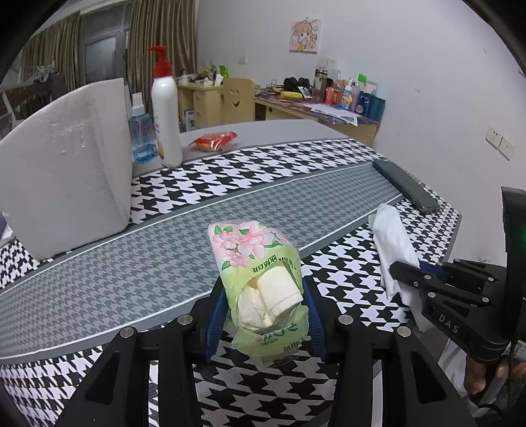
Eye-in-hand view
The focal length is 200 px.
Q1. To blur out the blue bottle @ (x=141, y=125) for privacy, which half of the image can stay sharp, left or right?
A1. right

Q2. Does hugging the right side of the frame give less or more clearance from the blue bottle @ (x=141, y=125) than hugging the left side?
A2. more

